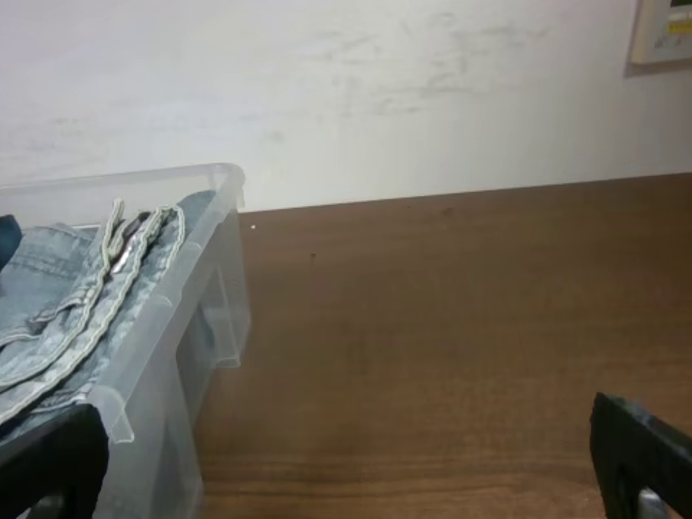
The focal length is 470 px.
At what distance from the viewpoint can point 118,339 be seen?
220 mm

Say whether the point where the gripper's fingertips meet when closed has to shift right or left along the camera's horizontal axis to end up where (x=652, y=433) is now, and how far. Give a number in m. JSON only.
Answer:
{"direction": "right", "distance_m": 0.052}

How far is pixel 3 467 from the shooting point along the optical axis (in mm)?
64

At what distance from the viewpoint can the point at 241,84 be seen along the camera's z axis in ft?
1.81

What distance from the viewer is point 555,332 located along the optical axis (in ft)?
1.22

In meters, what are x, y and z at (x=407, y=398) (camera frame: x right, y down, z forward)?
(0.042, 0.096, 0.324)

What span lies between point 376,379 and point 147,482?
176 mm

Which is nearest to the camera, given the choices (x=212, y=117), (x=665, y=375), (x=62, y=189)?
(x=665, y=375)

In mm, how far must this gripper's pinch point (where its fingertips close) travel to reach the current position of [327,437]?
221

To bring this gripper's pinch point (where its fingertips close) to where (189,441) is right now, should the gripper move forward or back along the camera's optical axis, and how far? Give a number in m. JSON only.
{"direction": "forward", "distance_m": 0.180}

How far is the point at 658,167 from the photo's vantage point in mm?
605

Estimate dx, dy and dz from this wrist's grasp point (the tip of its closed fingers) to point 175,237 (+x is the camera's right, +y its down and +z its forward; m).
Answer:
(-0.094, -0.047, 0.171)

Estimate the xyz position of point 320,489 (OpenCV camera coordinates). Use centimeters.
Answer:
(-1.5, 13.3, 26.9)

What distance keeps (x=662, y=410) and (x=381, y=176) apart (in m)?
0.40

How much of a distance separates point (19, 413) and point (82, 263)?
0.452 ft

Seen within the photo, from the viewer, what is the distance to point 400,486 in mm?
267

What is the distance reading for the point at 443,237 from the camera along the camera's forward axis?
52.1 cm

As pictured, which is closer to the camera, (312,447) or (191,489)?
(191,489)

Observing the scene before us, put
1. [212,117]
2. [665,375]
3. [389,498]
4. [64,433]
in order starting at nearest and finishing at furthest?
[64,433]
[389,498]
[665,375]
[212,117]

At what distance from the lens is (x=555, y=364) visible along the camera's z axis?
0.34 meters

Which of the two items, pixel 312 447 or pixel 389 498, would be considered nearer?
pixel 389 498

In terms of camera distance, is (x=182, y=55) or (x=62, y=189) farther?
(x=182, y=55)

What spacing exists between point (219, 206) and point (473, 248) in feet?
0.95

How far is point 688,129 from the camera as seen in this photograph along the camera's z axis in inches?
22.87

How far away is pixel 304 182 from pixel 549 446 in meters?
0.43

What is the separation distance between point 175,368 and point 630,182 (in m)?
0.60

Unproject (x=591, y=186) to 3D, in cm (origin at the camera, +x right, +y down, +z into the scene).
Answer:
(31.1, -9.2, 60.2)
